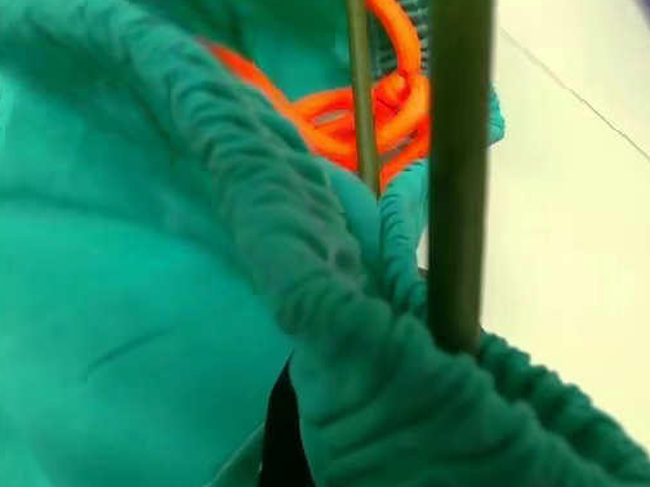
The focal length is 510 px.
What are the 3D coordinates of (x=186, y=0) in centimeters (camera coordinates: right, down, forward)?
(-4.2, -7.3, 15.1)

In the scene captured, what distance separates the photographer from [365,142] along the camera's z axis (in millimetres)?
124

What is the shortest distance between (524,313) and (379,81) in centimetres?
12.6

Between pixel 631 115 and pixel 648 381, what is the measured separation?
146 mm

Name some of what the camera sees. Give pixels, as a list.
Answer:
- wire hanger (459, 129)

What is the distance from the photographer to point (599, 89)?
275 millimetres

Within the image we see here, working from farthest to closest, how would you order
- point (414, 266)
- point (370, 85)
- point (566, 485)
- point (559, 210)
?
point (559, 210), point (370, 85), point (414, 266), point (566, 485)

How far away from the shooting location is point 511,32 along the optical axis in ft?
0.859

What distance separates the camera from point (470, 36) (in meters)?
0.063

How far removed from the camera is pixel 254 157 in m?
0.068

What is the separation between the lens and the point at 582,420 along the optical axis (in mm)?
66

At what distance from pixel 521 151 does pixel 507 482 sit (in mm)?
212

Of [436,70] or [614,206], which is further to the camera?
[614,206]

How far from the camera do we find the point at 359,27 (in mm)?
132

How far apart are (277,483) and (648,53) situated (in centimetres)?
34.1

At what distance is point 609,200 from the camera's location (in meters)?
0.254

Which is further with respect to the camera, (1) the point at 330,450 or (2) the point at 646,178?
(2) the point at 646,178

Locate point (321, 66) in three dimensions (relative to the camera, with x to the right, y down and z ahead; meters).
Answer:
(-0.001, -0.055, 0.157)
